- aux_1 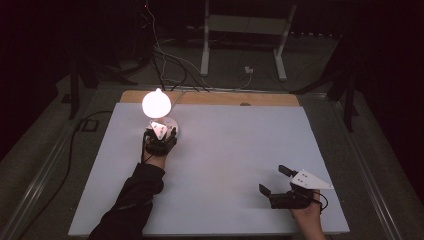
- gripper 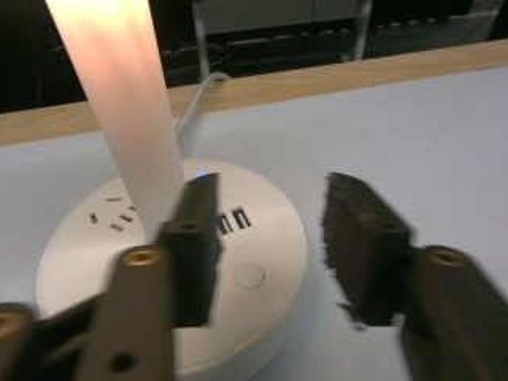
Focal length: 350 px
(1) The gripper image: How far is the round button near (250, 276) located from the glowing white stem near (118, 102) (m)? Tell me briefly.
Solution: Around 0.081 m.
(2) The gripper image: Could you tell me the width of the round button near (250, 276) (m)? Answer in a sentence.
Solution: I'd say 0.012 m.
